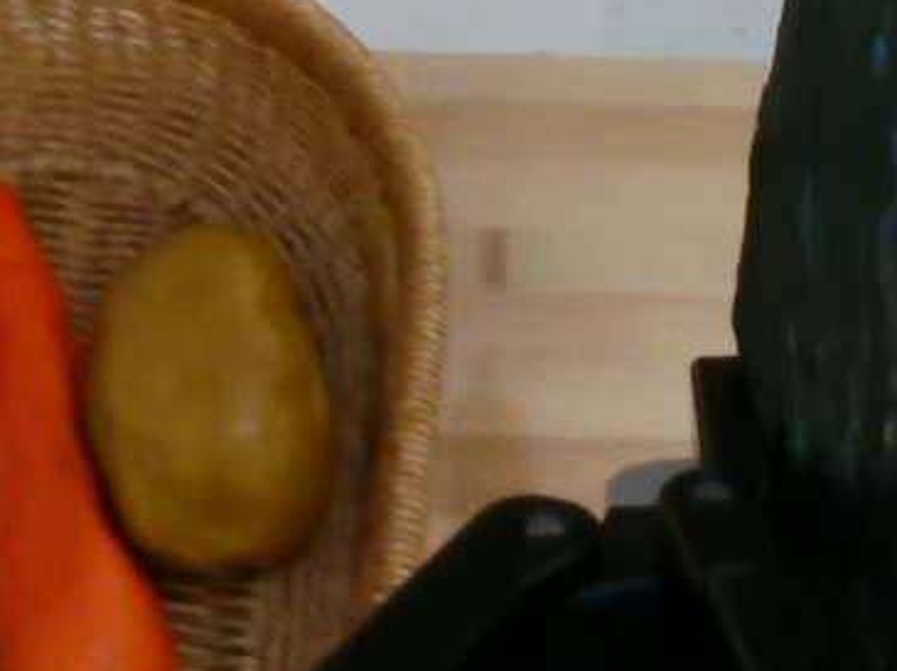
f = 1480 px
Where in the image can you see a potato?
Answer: column 210, row 394
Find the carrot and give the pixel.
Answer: column 35, row 502
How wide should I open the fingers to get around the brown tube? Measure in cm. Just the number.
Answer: can't see any brown tube
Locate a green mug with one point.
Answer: green mug not found
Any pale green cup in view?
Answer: no
